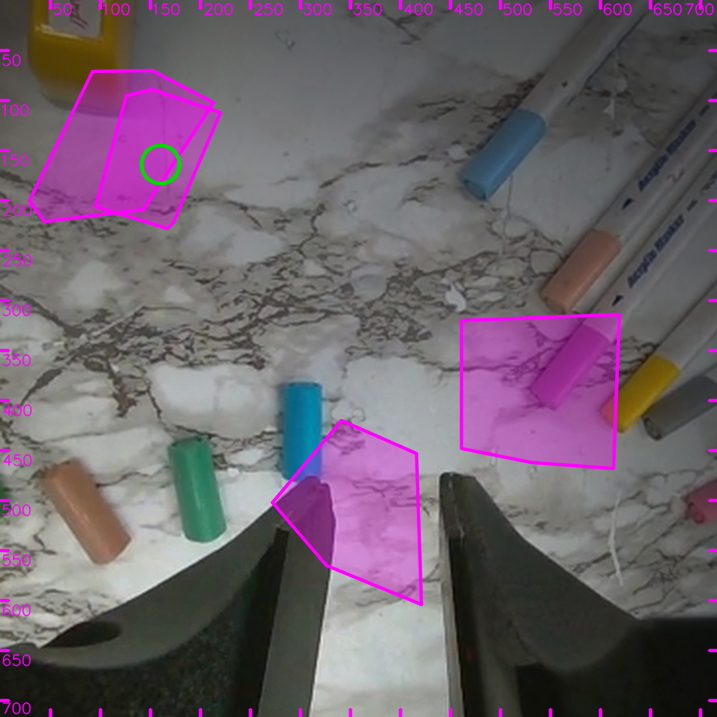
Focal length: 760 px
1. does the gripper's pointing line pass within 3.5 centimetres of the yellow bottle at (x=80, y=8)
No
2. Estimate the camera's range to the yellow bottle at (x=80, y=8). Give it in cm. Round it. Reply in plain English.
The yellow bottle at (x=80, y=8) has a depth from the camera of 16 centimetres.
